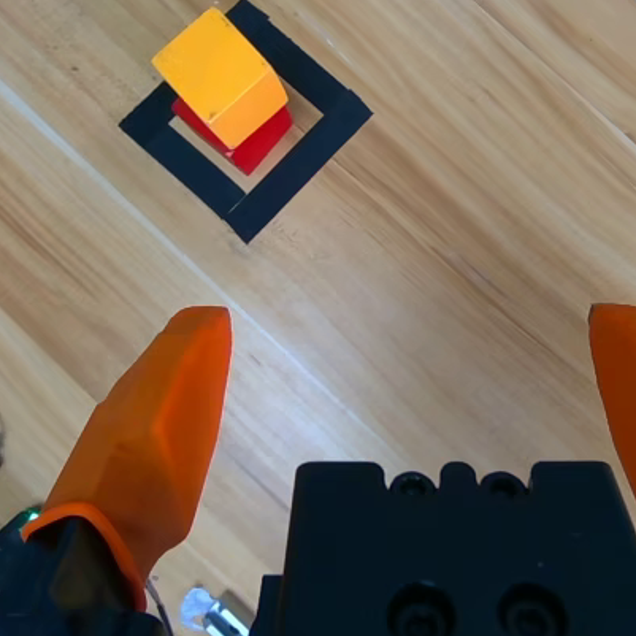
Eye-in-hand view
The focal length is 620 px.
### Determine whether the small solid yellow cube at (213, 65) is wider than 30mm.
yes

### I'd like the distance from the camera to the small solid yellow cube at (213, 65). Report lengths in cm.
27.0cm

